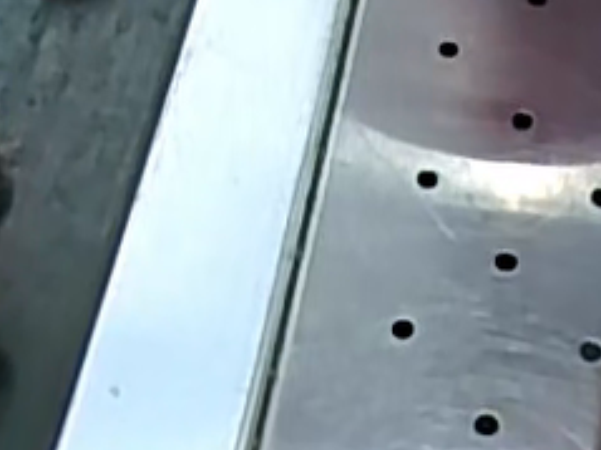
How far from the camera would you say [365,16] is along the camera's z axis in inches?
13.89

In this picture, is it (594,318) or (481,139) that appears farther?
(481,139)

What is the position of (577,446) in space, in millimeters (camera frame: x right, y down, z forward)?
(55, 44, 285)

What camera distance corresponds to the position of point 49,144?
349 mm

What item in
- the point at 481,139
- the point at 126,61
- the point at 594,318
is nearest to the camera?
the point at 594,318

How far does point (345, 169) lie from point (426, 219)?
0.071 ft

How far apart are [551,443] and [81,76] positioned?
0.152m

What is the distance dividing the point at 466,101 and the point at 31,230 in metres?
0.106

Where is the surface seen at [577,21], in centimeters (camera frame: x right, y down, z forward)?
(6.7, -4.9, 34.4)

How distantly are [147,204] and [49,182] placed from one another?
0.105ft

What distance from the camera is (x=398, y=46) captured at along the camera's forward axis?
1.136ft

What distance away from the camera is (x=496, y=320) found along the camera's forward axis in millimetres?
302

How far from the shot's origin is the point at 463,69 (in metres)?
0.338

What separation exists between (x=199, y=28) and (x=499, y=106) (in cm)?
7.6

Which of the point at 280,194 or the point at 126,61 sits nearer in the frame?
the point at 280,194

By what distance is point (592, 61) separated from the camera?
33.6 centimetres

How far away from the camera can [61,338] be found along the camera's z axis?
319 millimetres

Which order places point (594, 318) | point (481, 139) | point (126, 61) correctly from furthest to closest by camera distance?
1. point (126, 61)
2. point (481, 139)
3. point (594, 318)

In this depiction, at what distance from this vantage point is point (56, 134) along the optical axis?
351 millimetres

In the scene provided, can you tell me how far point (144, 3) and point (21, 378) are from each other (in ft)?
0.358

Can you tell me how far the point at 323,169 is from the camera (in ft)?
1.059

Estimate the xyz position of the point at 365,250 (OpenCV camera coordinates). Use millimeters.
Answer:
(14, 6, 314)

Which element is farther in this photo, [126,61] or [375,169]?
[126,61]
